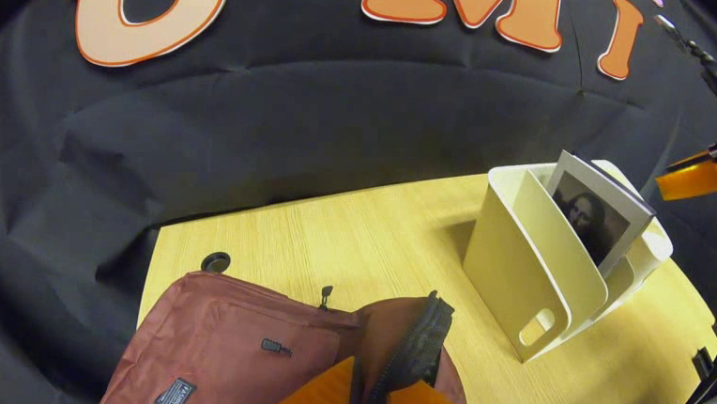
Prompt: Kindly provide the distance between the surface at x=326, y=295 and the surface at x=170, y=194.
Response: 377 mm.

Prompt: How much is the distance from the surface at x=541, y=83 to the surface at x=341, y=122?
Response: 438 mm.

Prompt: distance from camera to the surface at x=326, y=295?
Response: 433 mm.

